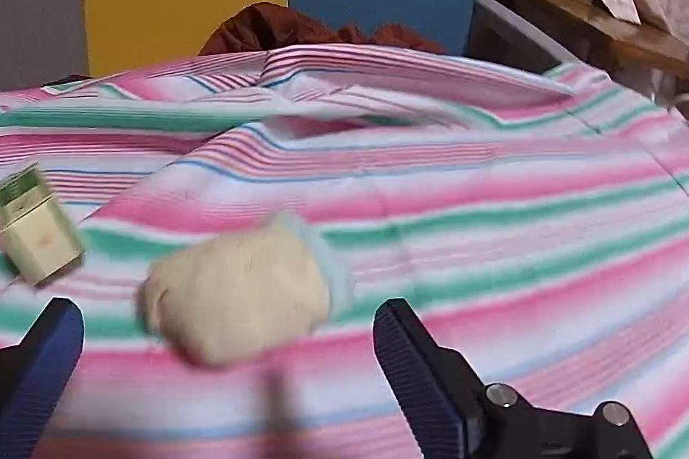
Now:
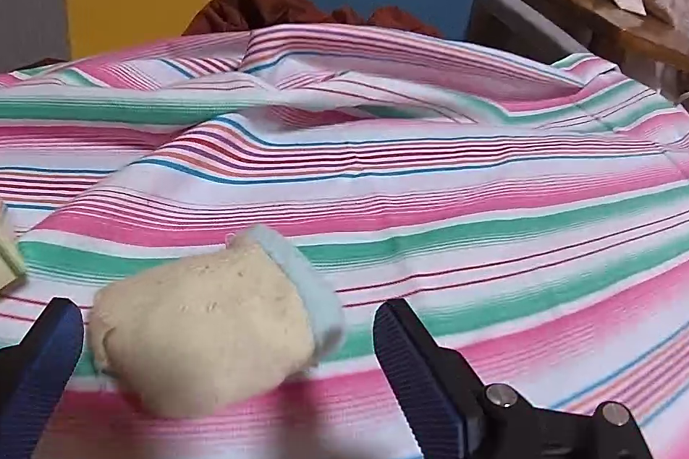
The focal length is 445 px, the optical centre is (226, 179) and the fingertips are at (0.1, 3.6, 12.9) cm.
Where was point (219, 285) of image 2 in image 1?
[252, 254]
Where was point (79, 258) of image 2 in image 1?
[128, 242]
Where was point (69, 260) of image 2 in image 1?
[119, 243]
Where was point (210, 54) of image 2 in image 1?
[230, 71]
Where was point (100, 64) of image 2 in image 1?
[129, 80]
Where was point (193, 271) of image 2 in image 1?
[230, 245]
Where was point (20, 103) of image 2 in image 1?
[60, 113]
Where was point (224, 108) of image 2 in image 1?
[246, 118]
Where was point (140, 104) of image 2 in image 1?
[171, 114]
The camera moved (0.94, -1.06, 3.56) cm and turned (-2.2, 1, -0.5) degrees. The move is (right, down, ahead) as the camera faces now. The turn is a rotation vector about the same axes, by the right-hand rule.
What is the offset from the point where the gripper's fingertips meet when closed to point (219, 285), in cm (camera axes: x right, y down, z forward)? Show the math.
Same point in image 1: (252, 254)
Lens distortion: small
Corrected for the turn = (252, 254) rotated by (2.2, -1, 0.5) degrees = (244, 237)
Parallax in y = 237 - 285 = -48 px
Pixels from centre = 237 - 179 = 58 px
Depth = (focal length * move down - pixels from centre * move ahead) / parallax = (445 * (-1.06) - 58 * 3.56) / (-48) = (-471.7 - 206.48) / (-48) = -678.18 / (-48) = 14.1 cm
Right of the camera = (x - centre x) * depth / focal length = (219 - 226) * 14.1 / 445 = -0.2 cm
Down from the camera = (y - centre y) * depth / focal length = (285 - 179) * 14.1 / 445 = 3.4 cm
From the fingertips = (right, down, depth) - fingertips = (-0.2, 3.4, 14.1) - (0.1, 3.6, 12.9) = (-0.3, -0.2, 1.2) cm
Between the fingers? maybe
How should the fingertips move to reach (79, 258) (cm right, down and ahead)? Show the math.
Same point in image 1: (128, 242)
Lens distortion: too large to triangulate
Depth by eye ≈ 17.7 cm
Right of the camera ≈ -6.1 cm
Down from the camera ≈ 3.3 cm
From the fingertips = (right, down, depth) - fingertips = (-6.1, 3.3, 17.7) - (0.1, 3.6, 12.9) = (-6.2, -0.3, 4.8) cm
Between the fingers? no
